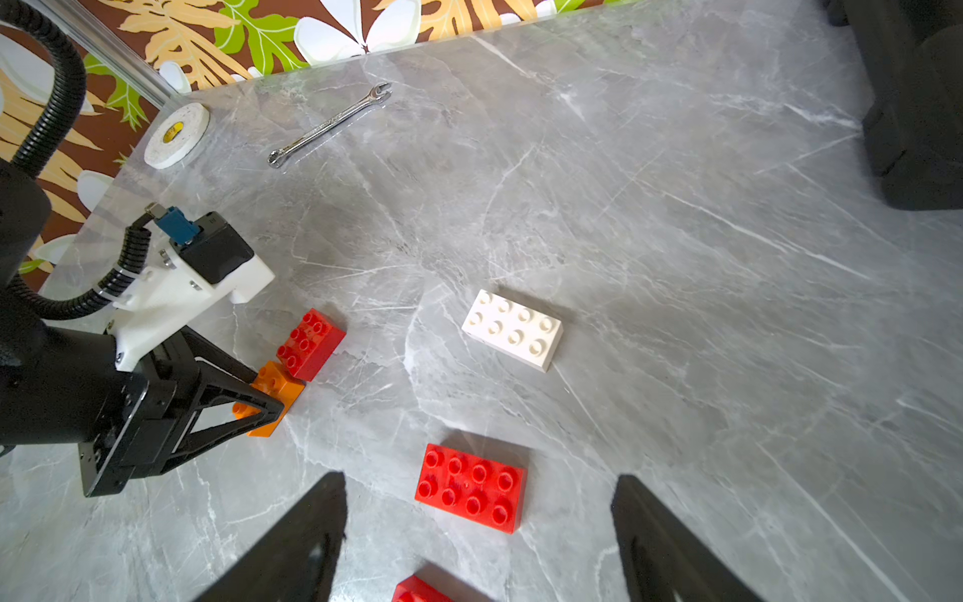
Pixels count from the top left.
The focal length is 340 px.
> Scanning the image column by column from left to right, which do you reach first, the orange brick at pixel (272, 381) or the white brick at pixel (509, 327)?
The orange brick
> In a mirror-image copy of the picture, is the orange brick at pixel (272, 381) farther left than the white brick at pixel (509, 327)?
No
